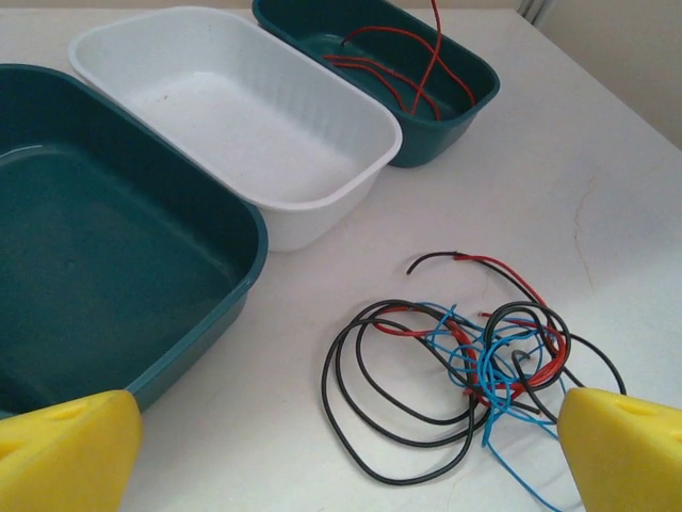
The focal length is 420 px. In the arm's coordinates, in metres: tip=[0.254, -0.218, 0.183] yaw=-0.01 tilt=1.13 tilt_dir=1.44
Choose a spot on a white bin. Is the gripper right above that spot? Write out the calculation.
White bin: pixel (236, 118)
Spot straight below the gripper: (274, 511)
Error right in the picture ≈ -0.067 m
Error up in the picture ≈ 0.313 m
Picture right, in the arm's axes = (cos(yaw), sin(yaw)) = (cos(-0.01), sin(-0.01)) = (1.000, -0.010)
Picture up, in the arm's axes = (-sin(yaw), cos(yaw)) = (0.010, 1.000)
Move = error right · picture right + error up · picture up = -0.067 · (1.000, -0.010) + 0.313 · (0.010, 1.000) = (-0.064, 0.314) m
Goal = tip + move = (0.254, -0.218) + (-0.064, 0.314) = (0.190, 0.096) m
Length of the move = √((-0.064)² + 0.314²) = 0.320 m
Lined up (within 0.02 m)? 0.320 ≥ 0.02, so no
